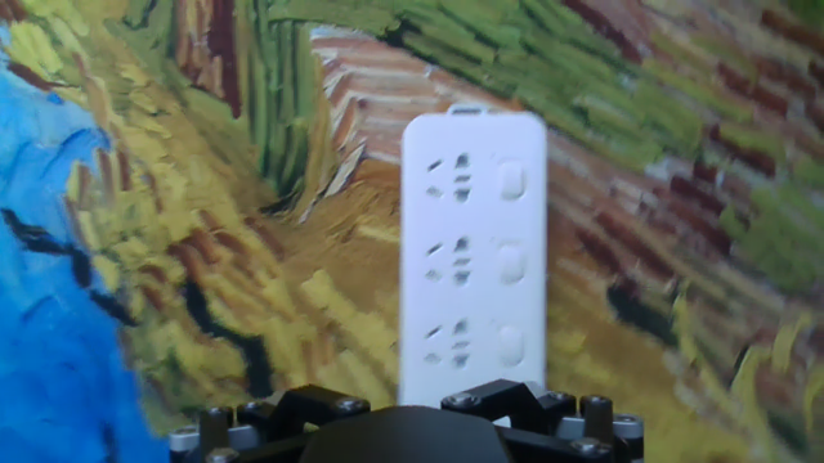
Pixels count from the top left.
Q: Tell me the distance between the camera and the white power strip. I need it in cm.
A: 29.3
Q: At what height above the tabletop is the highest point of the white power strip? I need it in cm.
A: 2.9
